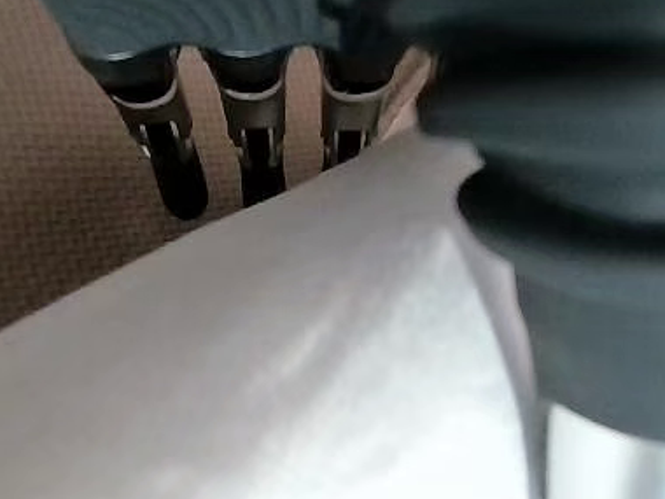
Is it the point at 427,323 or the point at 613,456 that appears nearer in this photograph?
the point at 613,456

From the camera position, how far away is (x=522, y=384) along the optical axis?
127 millimetres

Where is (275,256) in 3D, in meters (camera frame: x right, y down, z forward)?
(-0.011, 0.001, 0.110)

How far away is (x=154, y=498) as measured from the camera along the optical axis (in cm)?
9.0

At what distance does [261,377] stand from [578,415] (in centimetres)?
5.4

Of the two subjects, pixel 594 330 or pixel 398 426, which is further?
pixel 398 426

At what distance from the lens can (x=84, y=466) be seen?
3.42 inches

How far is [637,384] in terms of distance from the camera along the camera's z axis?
76 millimetres

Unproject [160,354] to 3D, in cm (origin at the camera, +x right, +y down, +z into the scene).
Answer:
(-3.2, 1.9, 9.8)

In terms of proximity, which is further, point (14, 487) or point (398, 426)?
point (398, 426)

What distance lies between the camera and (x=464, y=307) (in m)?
0.125

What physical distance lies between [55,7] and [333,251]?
6.5cm

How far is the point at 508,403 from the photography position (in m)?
0.125

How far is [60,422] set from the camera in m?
0.088

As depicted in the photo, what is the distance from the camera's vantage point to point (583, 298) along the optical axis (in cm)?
7.0

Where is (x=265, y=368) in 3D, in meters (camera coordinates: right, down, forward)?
(-0.013, 0.023, 0.105)

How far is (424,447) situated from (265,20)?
0.087 meters

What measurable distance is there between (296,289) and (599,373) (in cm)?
5.5

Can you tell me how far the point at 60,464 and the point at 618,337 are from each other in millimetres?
87

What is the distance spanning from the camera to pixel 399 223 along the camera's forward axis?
0.123 m

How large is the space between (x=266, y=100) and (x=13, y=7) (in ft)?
0.291
